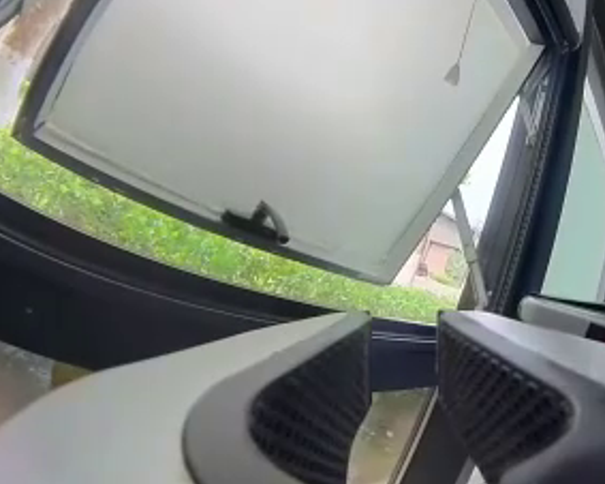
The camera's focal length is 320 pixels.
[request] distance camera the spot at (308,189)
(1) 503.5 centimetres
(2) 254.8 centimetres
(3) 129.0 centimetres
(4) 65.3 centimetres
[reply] 4
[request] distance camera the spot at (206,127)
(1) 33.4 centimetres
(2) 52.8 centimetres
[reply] 2
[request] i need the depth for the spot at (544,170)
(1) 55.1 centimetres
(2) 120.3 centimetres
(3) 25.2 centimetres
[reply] 1
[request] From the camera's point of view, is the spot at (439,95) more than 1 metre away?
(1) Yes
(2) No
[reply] 2
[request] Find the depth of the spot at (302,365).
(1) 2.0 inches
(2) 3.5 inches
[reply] 2
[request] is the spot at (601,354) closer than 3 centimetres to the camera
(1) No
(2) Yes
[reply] 1
